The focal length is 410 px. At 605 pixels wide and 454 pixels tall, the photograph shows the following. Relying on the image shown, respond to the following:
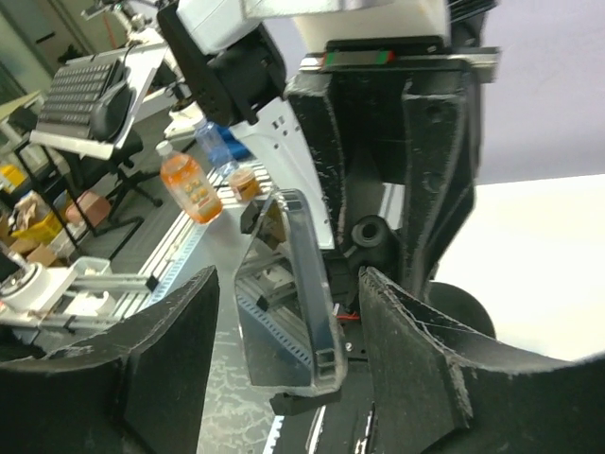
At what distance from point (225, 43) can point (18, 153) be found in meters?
2.79

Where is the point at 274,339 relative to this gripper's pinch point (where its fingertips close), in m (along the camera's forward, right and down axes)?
(0.004, -0.005, 0.025)

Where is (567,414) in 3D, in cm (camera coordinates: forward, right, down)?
(4.3, 2.8, 2.0)

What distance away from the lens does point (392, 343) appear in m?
0.10

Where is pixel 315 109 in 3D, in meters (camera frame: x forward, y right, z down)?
(0.174, 0.005, -0.050)

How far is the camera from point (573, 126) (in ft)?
2.17

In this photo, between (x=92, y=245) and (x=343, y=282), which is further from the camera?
(x=92, y=245)

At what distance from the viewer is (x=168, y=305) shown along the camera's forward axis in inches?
4.09

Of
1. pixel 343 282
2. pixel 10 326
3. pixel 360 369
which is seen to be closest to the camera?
pixel 343 282

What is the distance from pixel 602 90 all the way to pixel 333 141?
62.8cm

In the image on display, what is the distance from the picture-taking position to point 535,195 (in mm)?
663

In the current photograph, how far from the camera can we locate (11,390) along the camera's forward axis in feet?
0.14

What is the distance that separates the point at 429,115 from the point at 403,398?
0.344 ft

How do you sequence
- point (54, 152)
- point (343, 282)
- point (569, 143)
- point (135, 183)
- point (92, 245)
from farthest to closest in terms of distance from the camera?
point (135, 183) → point (92, 245) → point (54, 152) → point (569, 143) → point (343, 282)

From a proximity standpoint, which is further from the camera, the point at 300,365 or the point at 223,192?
the point at 223,192

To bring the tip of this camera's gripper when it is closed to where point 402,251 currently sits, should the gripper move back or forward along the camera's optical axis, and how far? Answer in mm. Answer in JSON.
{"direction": "forward", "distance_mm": 46}

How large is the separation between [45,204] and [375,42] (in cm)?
292.2

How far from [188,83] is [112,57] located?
0.36 m

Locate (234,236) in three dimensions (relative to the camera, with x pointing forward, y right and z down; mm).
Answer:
(876, -146, 21)

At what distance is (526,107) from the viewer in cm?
66.2

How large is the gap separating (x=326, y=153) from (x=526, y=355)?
135mm

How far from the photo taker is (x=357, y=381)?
536 millimetres

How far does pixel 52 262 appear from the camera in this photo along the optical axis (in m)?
2.60

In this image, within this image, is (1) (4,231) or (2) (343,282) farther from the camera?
(1) (4,231)

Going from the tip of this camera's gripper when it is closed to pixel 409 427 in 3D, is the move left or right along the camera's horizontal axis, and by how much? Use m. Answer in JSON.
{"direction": "right", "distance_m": 0.028}

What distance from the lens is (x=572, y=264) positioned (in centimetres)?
54.9

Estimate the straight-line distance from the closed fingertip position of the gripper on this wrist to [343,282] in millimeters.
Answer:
68
